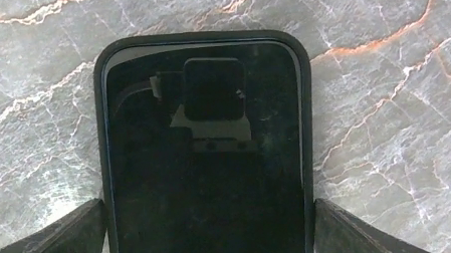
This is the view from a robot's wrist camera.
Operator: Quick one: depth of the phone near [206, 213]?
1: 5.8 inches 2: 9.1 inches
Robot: 1: 5.8 inches
